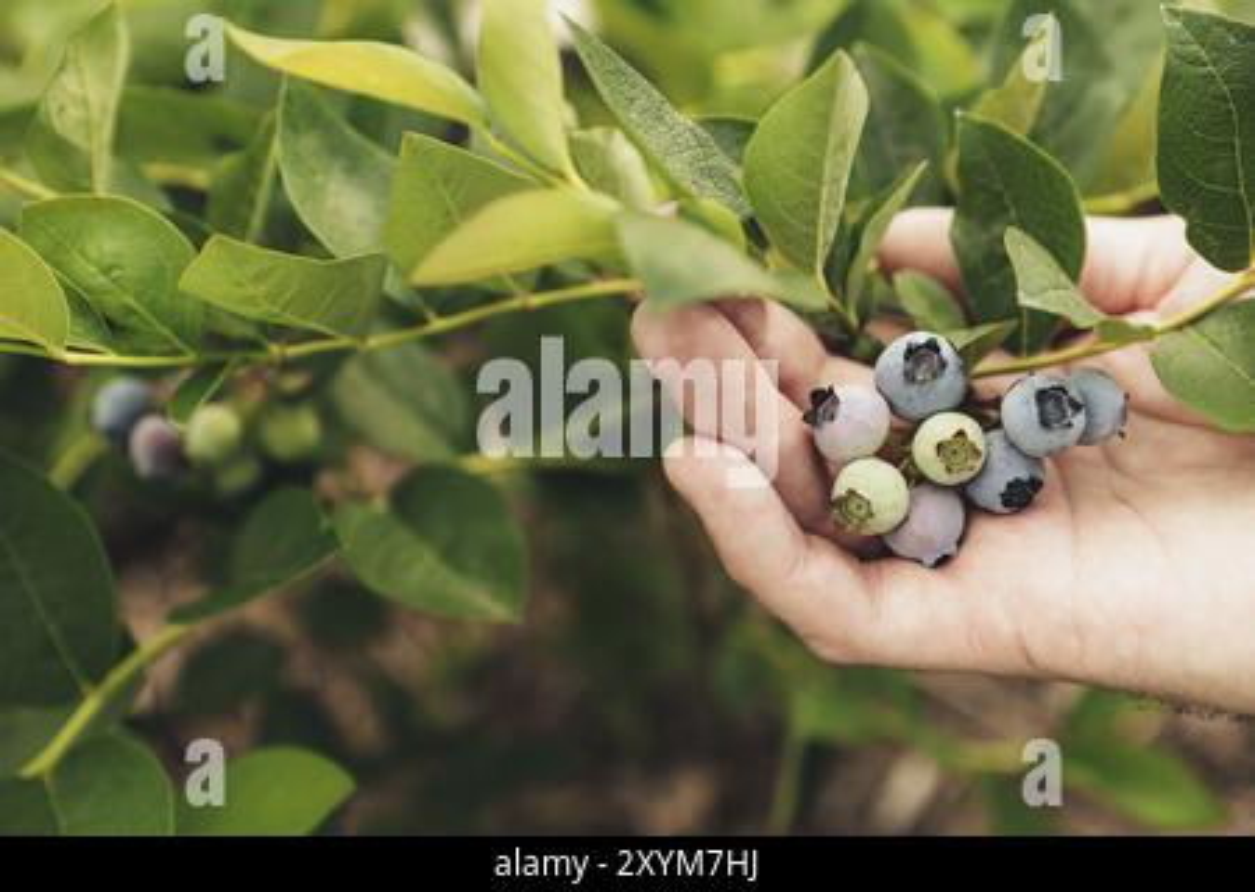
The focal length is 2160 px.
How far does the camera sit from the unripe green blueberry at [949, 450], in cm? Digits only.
36.5
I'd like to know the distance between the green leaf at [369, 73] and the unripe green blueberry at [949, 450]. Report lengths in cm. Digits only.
11.5
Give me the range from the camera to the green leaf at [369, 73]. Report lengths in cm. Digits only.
34.0
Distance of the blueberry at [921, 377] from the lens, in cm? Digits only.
36.3
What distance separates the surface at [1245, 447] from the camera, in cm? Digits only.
41.6
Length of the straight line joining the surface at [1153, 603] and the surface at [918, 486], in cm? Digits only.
5.6
